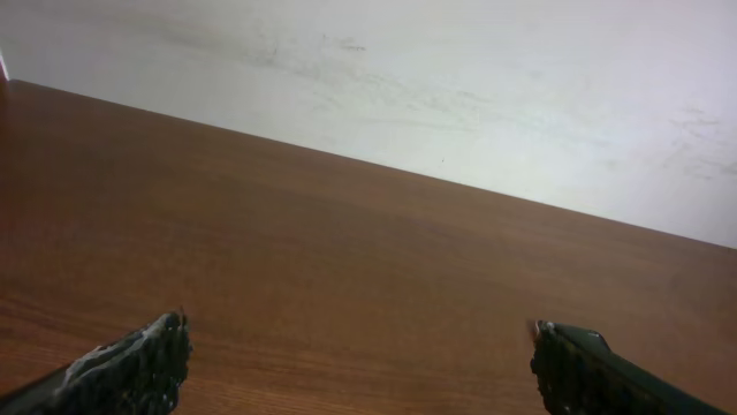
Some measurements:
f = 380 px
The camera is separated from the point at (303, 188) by 19.7 in.
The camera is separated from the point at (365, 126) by 23.4 in.
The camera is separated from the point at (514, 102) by 22.3 in.
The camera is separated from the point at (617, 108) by 22.2 in.
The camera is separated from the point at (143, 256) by 13.1 in.
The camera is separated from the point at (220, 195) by 17.4 in.
